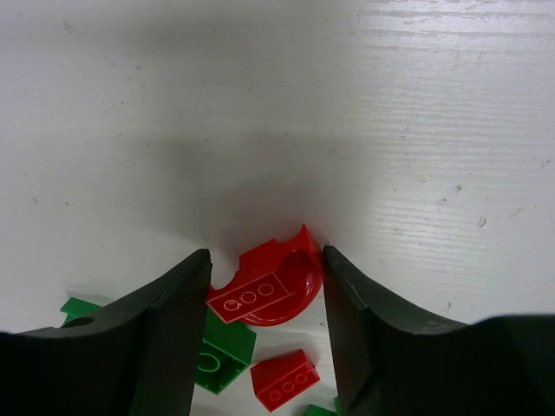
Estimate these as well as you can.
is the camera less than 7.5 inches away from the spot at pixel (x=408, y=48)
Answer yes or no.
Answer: Yes.
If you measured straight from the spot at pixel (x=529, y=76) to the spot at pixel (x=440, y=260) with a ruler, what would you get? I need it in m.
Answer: ~0.076 metres.
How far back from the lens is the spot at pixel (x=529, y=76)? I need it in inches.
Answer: ~4.4 inches.
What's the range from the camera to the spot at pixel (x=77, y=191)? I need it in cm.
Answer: ~15.0 centimetres.
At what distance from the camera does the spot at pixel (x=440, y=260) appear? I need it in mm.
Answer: ~147 millimetres.
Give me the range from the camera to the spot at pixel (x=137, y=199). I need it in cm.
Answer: ~14.9 centimetres.
